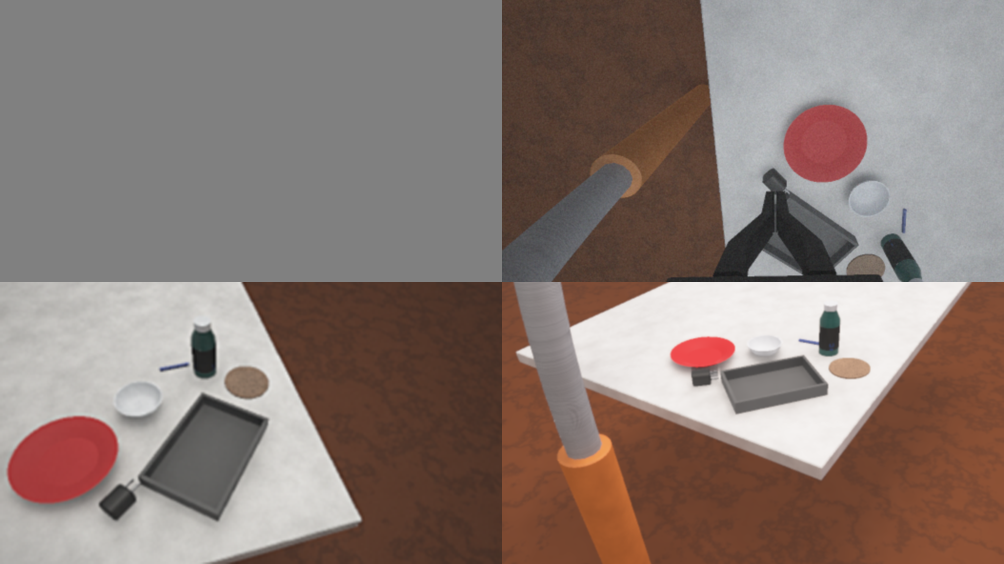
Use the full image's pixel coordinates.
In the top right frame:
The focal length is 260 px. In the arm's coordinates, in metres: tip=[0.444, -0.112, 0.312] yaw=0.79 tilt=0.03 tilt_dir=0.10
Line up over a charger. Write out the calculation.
Charger: pixel (774, 181)
Spot straight below the gripper: (771, 100)
Error right in the picture ≈ 0.004 m
Error up in the picture ≈ -0.144 m
Picture right, in the arm's axes = (cos(yaw), sin(yaw)) = (cos(0.79), sin(0.79)) = (0.704, 0.710)
Picture up, in the arm's axes = (-sin(yaw), cos(yaw)) = (-0.710, 0.704)
Move = error right × picture right + error up × picture up = 0.004 × (0.704, 0.710) + (-0.144) × (-0.710, 0.704) = (0.105, -0.099) m
Goal = tip + move = (0.444, -0.112) + (0.105, -0.099) = (0.549, -0.211) m
Distance to move = √(0.105² + (-0.099)²) = 0.144 m
Already lined up (within 0.02 m)? 0.144 ≥ 0.02, so no
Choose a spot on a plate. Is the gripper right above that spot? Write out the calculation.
Plate: pixel (825, 143)
Spot straight below the gripper: (771, 100)
Error right in the picture ≈ 0.099 m
Error up in the picture ≈ -0.080 m
Picture right, in the arm's axes = (cos(yaw), sin(yaw)) = (cos(0.79), sin(0.79)) = (0.704, 0.710)
Picture up, in the arm's axes = (-sin(yaw), cos(yaw)) = (-0.710, 0.704)
Move = error right × picture right + error up × picture up = 0.099 × (0.704, 0.710) + (-0.080) × (-0.710, 0.704) = (0.126, 0.014) m
Goal = tip + move = (0.444, -0.112) + (0.126, 0.014) = (0.570, -0.098) m
Distance to move = √(0.126² + 0.014²) = 0.127 m
Lined up (within 0.02 m)? 0.127 ≥ 0.02, so no
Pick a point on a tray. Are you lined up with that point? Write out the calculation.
Tray: pixel (828, 236)
Spot straight below the gripper: (771, 100)
Error right in the picture ≈ 0.119 m
Error up in the picture ≈ -0.299 m
Picture right, in the arm's axes = (cos(yaw), sin(yaw)) = (cos(0.79), sin(0.79)) = (0.704, 0.710)
Picture up, in the arm's axes = (-sin(yaw), cos(yaw)) = (-0.710, 0.704)
Move = error right × picture right + error up × picture up = 0.119 × (0.704, 0.710) + (-0.299) × (-0.710, 0.704) = (0.296, -0.126) m
Goal = tip + move = (0.444, -0.112) + (0.296, -0.126) = (0.740, -0.238) m
Distance to move = √(0.296² + (-0.126)²) = 0.322 m
Lined up (within 0.02 m)? 0.322 ≥ 0.02, so no
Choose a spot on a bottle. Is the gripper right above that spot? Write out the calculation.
Bottle: pixel (903, 264)
Spot straight below the gripper: (771, 100)
Error right in the picture ≈ 0.248 m
Error up in the picture ≈ -0.302 m
Picture right, in the arm's axes = (cos(yaw), sin(yaw)) = (cos(0.79), sin(0.79)) = (0.704, 0.710)
Picture up, in the arm's axes = (-sin(yaw), cos(yaw)) = (-0.710, 0.704)
Move = error right × picture right + error up × picture up = 0.248 × (0.704, 0.710) + (-0.302) × (-0.710, 0.704) = (0.389, -0.037) m
Goal = tip + move = (0.444, -0.112) + (0.389, -0.037) = (0.833, -0.149) m
Distance to move = √(0.389² + (-0.037)²) = 0.391 m
Lined up (within 0.02 m)? 0.391 ≥ 0.02, so no
